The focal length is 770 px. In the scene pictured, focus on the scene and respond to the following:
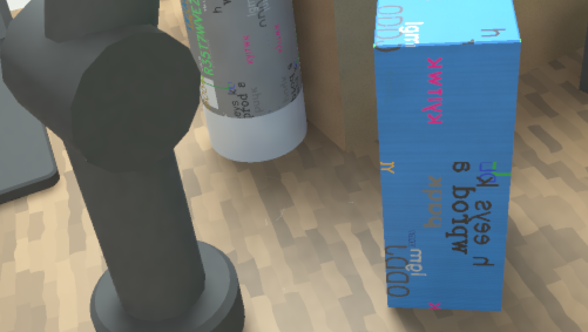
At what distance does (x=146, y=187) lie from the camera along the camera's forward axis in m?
0.360

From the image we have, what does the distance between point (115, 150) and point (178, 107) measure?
1.36 inches

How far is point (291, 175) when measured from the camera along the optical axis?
552 millimetres

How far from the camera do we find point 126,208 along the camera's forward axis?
0.363m

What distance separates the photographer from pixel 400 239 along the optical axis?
415mm

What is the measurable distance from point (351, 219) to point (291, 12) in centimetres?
14.6

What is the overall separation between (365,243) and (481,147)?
142mm

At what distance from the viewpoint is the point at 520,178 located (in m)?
0.524

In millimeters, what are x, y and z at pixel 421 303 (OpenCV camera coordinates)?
(72, 77, 444)

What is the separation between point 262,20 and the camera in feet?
1.645

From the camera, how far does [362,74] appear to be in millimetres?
534

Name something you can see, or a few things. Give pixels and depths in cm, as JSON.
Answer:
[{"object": "box", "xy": [445, 126], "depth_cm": 36.5}]

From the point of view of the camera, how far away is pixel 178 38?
2.401 ft

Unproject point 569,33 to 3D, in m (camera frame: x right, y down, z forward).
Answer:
(0.218, -0.105, 0.624)
